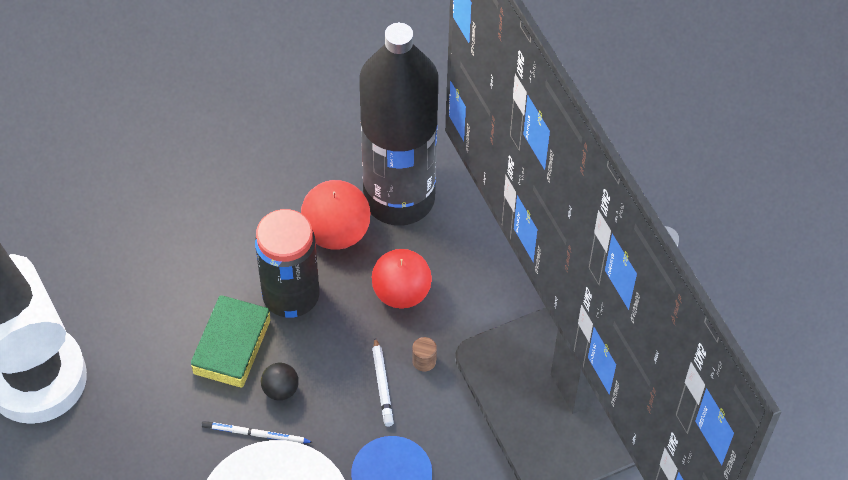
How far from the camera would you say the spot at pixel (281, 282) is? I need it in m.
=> 1.90 m
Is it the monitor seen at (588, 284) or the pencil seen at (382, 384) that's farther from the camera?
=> the pencil
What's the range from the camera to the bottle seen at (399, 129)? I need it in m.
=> 1.88 m
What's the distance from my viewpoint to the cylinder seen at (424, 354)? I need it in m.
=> 1.92 m
